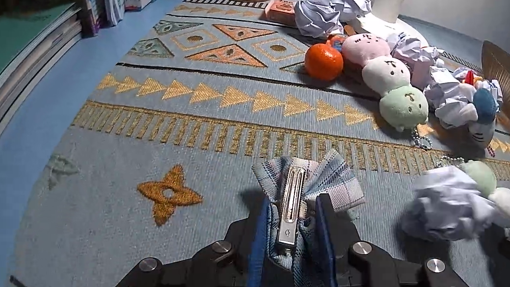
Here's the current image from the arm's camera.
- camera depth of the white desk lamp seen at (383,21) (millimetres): 368
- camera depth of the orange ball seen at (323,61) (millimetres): 219
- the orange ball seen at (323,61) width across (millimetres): 37
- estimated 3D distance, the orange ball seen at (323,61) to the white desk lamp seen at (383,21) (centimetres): 23.7
